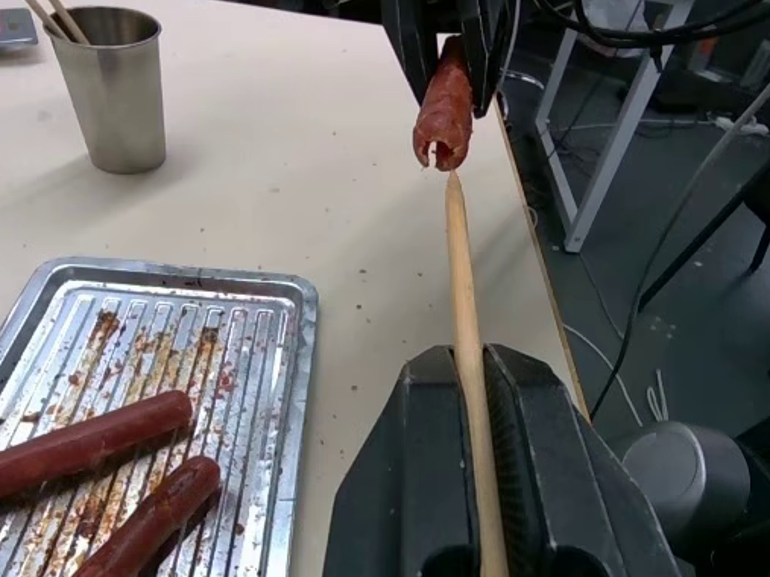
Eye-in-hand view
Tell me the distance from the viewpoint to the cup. Approximately 347 millimetres.
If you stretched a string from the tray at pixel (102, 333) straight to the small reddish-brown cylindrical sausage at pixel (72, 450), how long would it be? About 82 millimetres.
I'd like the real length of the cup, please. About 99 millimetres.
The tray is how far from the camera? 289 millimetres, roughly.
